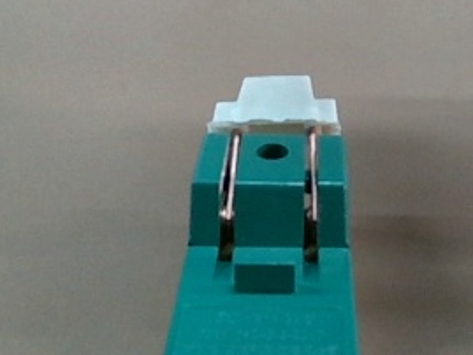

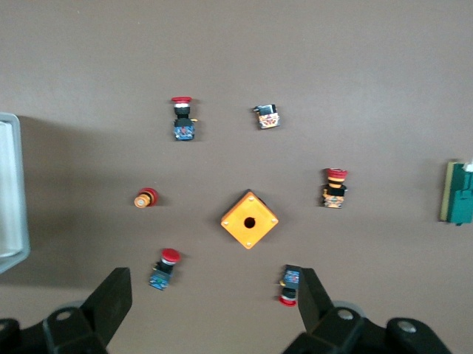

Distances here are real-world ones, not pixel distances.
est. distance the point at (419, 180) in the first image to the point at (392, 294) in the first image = 68 mm
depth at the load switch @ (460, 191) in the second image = 549 mm
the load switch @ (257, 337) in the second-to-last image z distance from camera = 151 mm
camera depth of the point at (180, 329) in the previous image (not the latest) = 154 mm
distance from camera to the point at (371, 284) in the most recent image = 611 mm
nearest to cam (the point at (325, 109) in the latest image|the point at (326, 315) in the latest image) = The point at (326, 315) in the latest image
